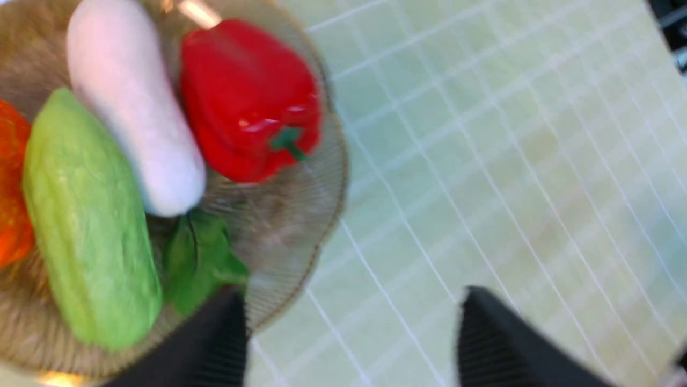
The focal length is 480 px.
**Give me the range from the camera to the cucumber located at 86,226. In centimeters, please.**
Around 19.3 centimeters.

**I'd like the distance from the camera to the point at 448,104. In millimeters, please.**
The point at 448,104 sits about 422 millimeters away.

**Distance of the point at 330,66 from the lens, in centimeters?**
About 37.1 centimeters.

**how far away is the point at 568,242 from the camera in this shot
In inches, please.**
I'd estimate 18.0 inches.

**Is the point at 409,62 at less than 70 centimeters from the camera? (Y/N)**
Y

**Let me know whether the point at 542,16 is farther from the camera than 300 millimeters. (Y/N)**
Y

